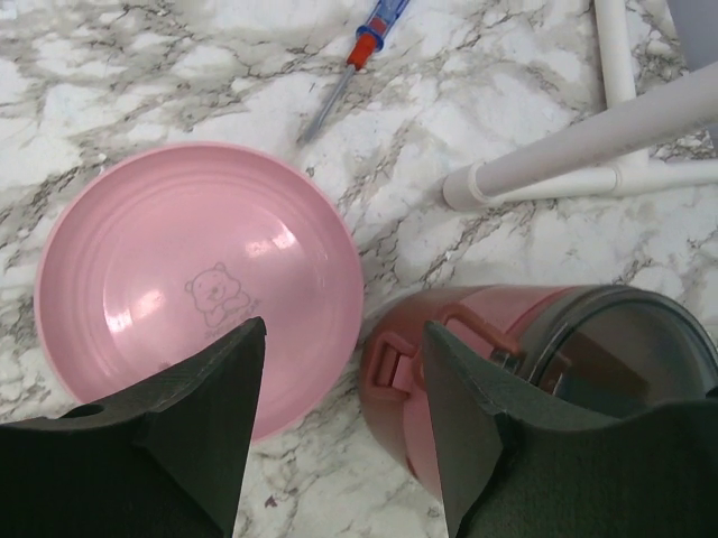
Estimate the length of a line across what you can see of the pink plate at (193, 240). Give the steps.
Physical size ≈ 19.8 cm
Edges: (45, 249), (360, 317)
Size in the image = sqrt((360 - 45)^2 + (317 - 249)^2) = 322 px
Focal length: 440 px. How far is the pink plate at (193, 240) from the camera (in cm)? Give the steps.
Distance from the camera = focal length * physical size / size in the image = 440 * 19.8 / 322 = 27.1 cm
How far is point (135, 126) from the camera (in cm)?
29.3
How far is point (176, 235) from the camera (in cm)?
29.5
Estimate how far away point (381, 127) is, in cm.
35.6
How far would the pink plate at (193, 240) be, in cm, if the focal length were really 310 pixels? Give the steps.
Distance from the camera = focal length * physical size / size in the image = 310 * 19.8 / 322 = 19.1 cm
